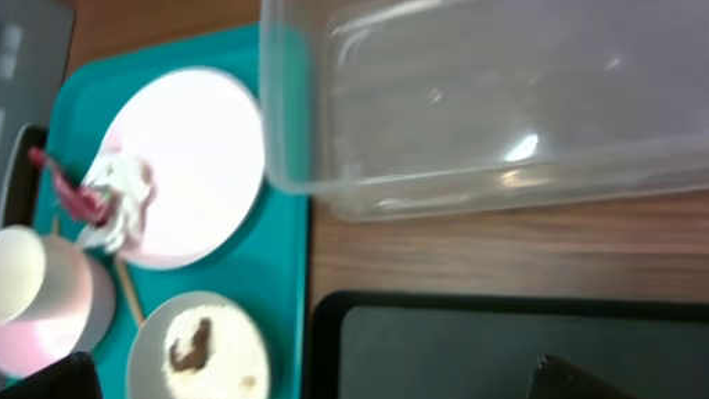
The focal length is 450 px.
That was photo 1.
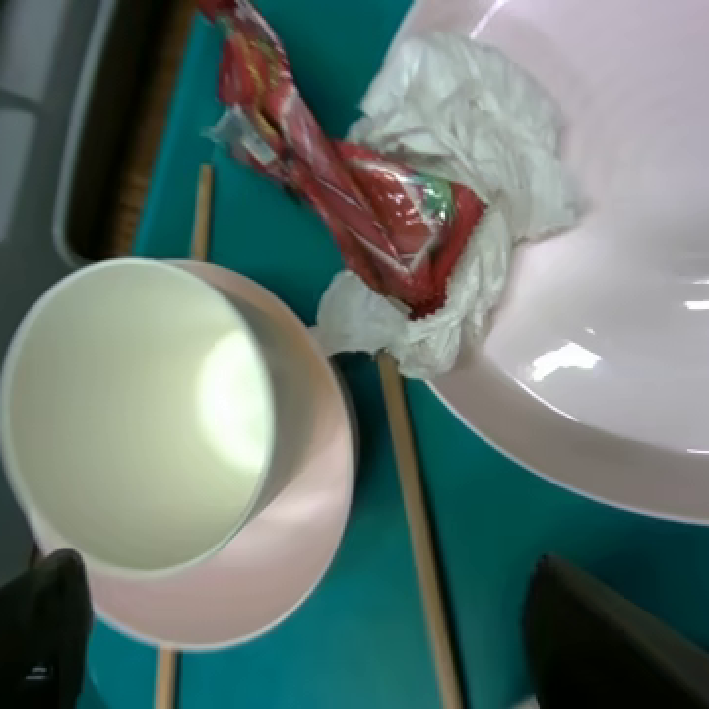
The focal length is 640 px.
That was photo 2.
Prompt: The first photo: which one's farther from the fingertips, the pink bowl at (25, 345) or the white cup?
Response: The pink bowl

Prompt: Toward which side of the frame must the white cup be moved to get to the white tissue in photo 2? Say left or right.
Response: Right

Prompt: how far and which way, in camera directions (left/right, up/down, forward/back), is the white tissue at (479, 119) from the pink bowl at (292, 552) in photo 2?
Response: Right 0.051 metres, up 0.128 metres, back 0.034 metres

